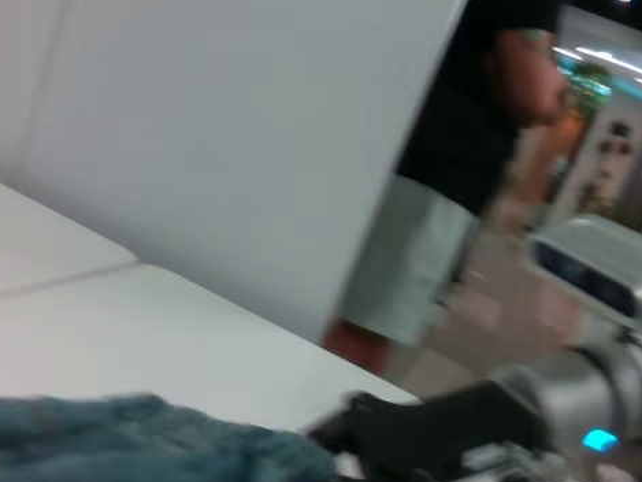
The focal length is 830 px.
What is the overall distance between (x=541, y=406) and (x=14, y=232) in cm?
52.7

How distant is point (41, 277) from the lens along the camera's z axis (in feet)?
2.29

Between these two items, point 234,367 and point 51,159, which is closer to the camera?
point 234,367

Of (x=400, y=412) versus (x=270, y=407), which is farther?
(x=270, y=407)

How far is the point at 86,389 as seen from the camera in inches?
21.52

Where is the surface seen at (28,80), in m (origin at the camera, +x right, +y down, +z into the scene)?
(-0.319, -0.176, 0.903)

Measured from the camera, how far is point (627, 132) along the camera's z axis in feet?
16.40

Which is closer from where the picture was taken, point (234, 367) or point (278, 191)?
point (234, 367)

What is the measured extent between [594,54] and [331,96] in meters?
4.56

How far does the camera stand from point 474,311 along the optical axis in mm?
3569

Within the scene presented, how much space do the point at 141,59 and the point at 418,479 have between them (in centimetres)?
59.2

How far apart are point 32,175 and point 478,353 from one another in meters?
2.49

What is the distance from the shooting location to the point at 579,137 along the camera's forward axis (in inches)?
199.83

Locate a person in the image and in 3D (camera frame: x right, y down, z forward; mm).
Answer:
[472,115], at (192, -159, 1072)

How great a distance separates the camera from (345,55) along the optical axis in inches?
32.14

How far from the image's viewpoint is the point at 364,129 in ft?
2.69

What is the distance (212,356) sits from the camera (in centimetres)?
68.1

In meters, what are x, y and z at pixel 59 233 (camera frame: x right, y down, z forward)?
(-0.260, -0.008, 0.823)
